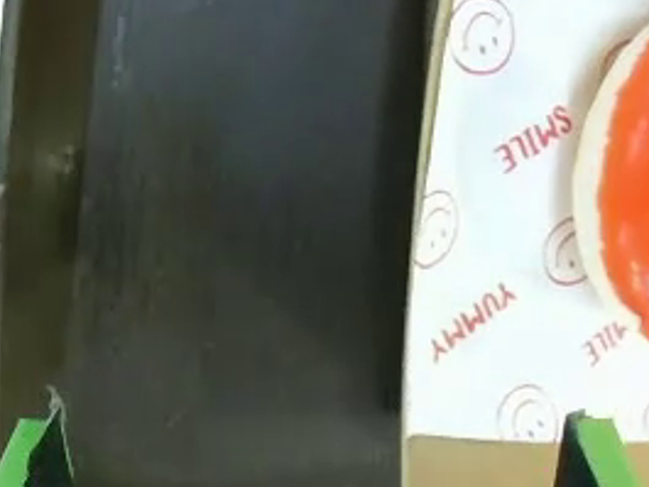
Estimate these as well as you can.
farther from camera: pixel 329,468 than pixel 473,194? (Y/N) Y
How far does pixel 388,89 lie from the point of view of this shot, in centimetres? 18.7cm
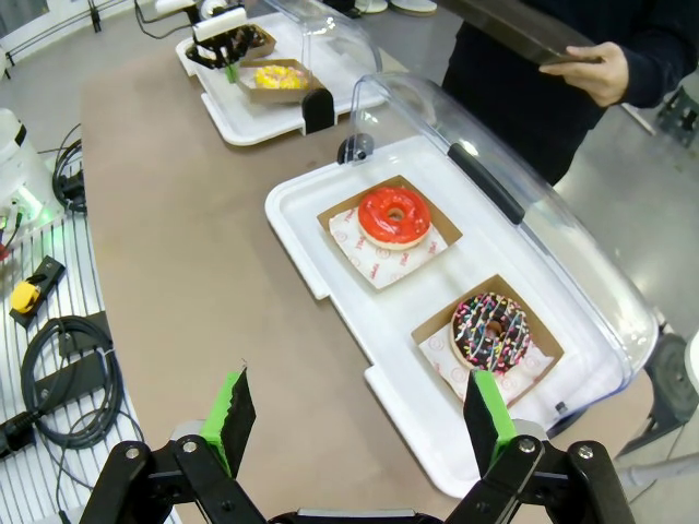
farther from camera: pixel 64,109 than pixel 228,302? (Y/N) Y
How far does pixel 538,359 lie from the point of view of this shot, in centimetres? 41.7cm
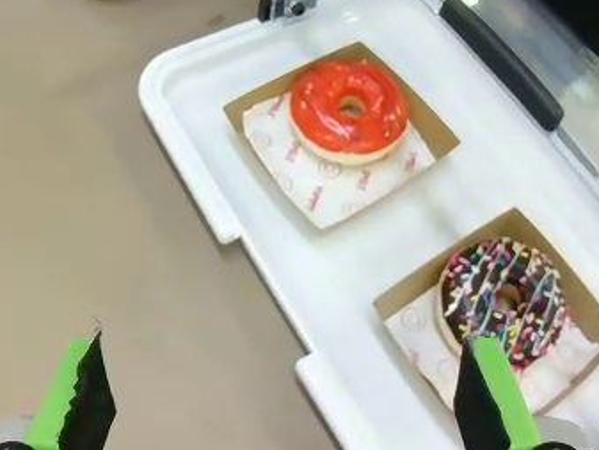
farther from camera: pixel 544,370 than pixel 223,95? (Y/N) N
How far does pixel 340,112 lie from the point of view of this shot, in centimetres? 49.7cm
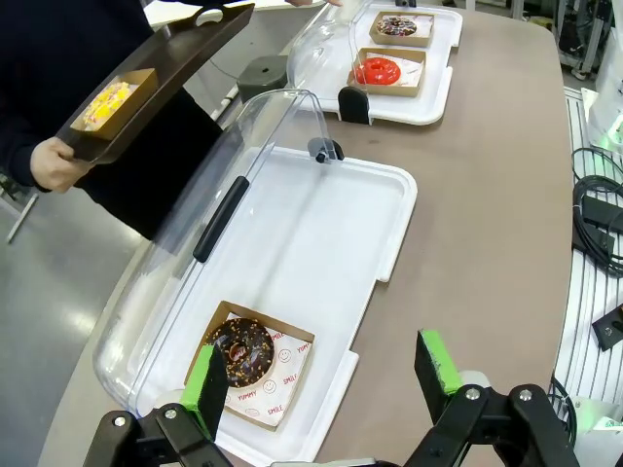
farther from camera: pixel 344,158 than pixel 403,49? (Y/N) N
How far does pixel 260,320 lie from the point of view of this shot, in centimetres? 45.6cm
